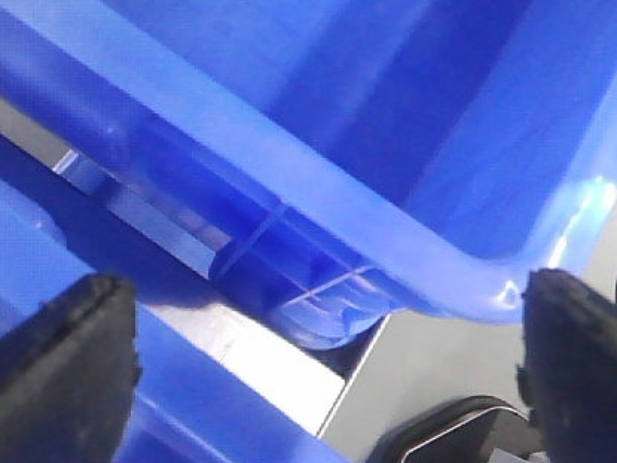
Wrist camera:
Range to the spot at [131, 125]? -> 195 mm or so.
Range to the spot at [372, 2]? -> 395 mm or so.
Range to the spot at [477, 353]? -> 1253 mm or so.
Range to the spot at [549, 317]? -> 109 mm or so.
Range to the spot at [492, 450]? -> 1082 mm or so.
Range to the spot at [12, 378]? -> 86 mm or so.
